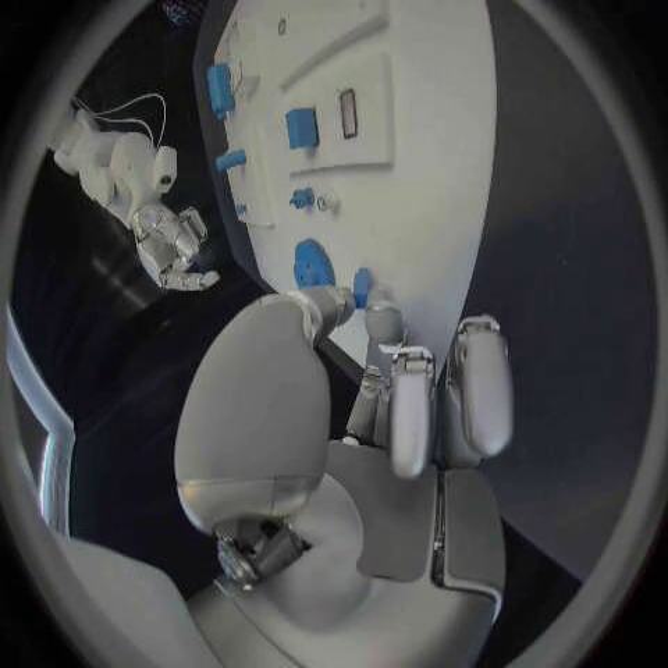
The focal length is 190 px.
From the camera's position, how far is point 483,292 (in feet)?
0.27

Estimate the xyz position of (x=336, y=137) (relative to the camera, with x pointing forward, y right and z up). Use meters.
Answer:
(0.096, -0.001, 0.102)

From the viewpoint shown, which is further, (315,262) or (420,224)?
(315,262)

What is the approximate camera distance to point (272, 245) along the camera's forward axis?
0.881 feet

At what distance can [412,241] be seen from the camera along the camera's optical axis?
104 mm

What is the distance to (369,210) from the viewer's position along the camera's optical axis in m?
0.12

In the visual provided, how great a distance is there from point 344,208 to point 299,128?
0.06 meters

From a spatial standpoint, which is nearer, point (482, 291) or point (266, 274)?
point (482, 291)

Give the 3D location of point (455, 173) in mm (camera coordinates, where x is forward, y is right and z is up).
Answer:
(66, 56, 61)

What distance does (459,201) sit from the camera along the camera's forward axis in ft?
0.24

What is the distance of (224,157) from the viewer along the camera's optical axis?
17.0 cm

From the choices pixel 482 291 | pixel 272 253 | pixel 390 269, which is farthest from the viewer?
pixel 272 253

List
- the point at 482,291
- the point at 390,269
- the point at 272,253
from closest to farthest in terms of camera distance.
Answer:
1. the point at 482,291
2. the point at 390,269
3. the point at 272,253

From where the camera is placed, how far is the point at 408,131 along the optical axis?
0.07 metres

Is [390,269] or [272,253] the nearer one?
[390,269]

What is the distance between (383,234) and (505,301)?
0.08 metres

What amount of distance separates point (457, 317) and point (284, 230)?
205mm

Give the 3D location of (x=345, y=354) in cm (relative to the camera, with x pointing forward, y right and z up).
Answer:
(24.3, 1.1, -2.2)

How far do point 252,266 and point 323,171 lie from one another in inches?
13.55

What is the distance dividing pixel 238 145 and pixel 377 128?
24.6 centimetres

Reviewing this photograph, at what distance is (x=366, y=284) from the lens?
141mm

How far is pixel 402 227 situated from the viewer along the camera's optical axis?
104 millimetres

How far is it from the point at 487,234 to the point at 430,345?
0.08 meters
